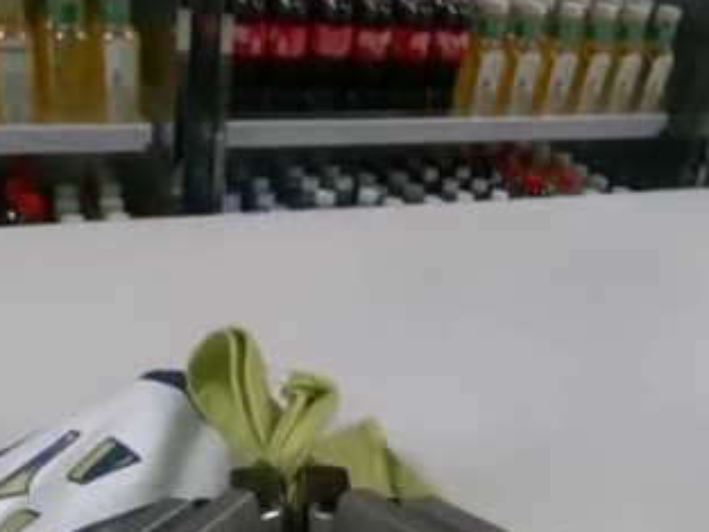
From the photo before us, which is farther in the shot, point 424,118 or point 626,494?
point 424,118

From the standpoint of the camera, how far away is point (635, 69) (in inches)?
56.83

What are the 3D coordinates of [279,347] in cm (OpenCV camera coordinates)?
(-4.7, 5.0, 46.0)

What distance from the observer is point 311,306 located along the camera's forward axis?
51.3 cm

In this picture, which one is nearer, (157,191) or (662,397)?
(662,397)

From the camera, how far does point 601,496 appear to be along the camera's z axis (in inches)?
15.31

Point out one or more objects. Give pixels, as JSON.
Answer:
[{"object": "shirt", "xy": [282, 413]}]

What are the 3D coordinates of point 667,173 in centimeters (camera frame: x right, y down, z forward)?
(59.3, -17.6, 154.9)

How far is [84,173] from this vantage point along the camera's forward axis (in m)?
1.25

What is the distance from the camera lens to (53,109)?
101.9 centimetres

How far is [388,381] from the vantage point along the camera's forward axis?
17.64 inches

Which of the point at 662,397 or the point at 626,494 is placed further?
the point at 662,397

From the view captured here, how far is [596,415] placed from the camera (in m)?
0.46

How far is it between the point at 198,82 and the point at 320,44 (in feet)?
0.81

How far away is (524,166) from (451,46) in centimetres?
38.1

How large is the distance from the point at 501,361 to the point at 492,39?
3.027ft

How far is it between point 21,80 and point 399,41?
583 mm

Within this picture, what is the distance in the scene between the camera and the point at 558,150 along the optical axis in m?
1.72
